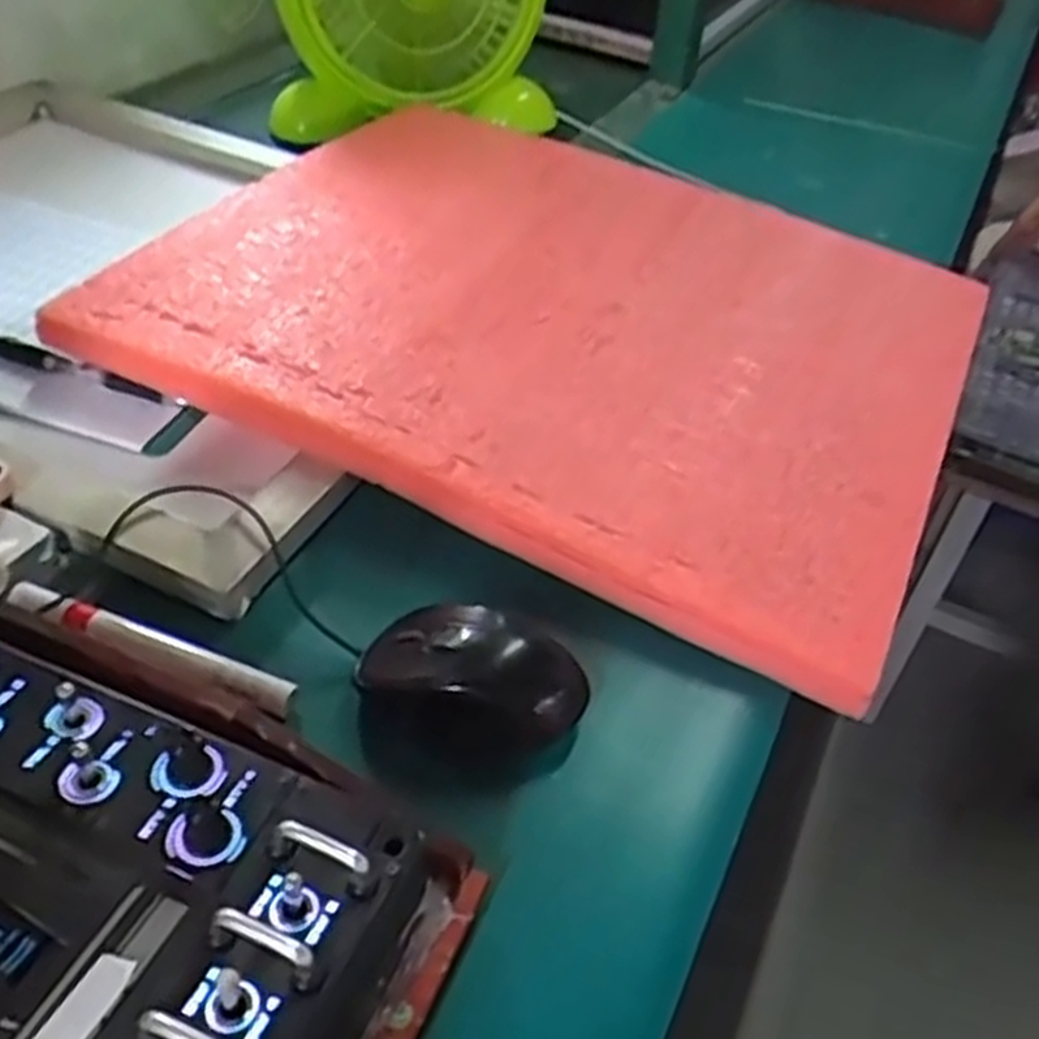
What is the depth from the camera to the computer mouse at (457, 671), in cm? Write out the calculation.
Edges: (354, 680), (587, 680)
True size across the line of sight: about 10.4 cm
Apparent size = 587 - 354 = 233 px
Focal length: about 1000 px
Distance from the camera = focal length * true size / apparent size = 1000 * 10.4 / 233 = 44.6 cm
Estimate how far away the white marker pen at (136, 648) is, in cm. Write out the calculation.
Edges: (9, 590), (290, 702)
True size across the line of sight: about 13.5 cm
Apparent size = sqrt((290 - 9)^2 + (702 - 590)^2) = 302 px
Distance from the camera = focal length * true size / apparent size = 1000 * 13.5 / 302 = 44.7 cm
